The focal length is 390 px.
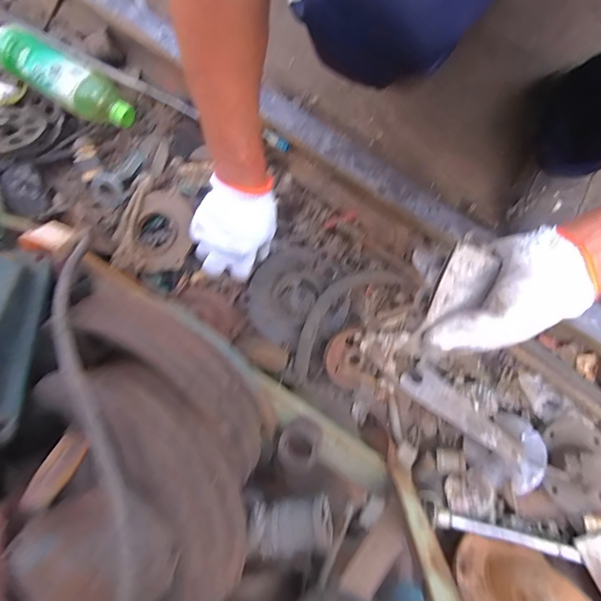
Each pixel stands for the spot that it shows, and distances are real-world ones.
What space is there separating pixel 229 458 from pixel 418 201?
367 millimetres

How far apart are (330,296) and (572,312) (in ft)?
0.939

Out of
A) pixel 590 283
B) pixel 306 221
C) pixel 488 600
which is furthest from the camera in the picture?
pixel 306 221

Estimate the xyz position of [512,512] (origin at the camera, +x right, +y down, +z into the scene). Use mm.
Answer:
(275, 275, 509)

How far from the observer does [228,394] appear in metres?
0.324

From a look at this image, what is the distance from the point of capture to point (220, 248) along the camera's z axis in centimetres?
49.8

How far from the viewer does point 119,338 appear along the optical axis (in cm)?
29.9

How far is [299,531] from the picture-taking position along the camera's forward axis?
33.6 cm

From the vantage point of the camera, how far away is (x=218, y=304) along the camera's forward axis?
1.852 feet

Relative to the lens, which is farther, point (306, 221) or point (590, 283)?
point (306, 221)

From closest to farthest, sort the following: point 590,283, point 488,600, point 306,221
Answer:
point 590,283
point 488,600
point 306,221

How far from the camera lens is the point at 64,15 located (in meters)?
0.623

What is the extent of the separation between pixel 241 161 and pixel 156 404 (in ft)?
0.866

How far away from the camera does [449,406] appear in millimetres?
522

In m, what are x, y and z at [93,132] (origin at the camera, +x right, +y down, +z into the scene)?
(-0.320, -0.260, 0.604)

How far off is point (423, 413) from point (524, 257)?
0.296 metres

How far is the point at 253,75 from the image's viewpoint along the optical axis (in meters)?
0.378

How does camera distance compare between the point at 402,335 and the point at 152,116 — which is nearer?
the point at 402,335

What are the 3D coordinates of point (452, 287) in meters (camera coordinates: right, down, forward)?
(0.130, -0.011, 0.335)

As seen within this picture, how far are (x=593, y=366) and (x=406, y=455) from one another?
0.274 meters

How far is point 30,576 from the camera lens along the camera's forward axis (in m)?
0.208

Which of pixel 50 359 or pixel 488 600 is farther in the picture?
pixel 488 600

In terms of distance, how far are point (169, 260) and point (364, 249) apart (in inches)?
10.92
